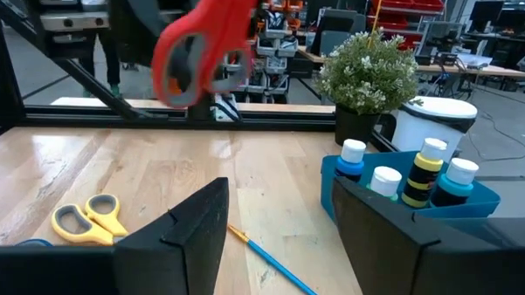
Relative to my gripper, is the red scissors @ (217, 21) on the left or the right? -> It's left for the red scissors @ (217, 21).
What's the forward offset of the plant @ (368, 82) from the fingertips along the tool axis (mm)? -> Approximately 379 millimeters.
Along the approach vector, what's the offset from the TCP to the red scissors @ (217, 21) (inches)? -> The red scissors @ (217, 21): 3.0 inches.
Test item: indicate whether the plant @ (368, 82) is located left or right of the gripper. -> Right.
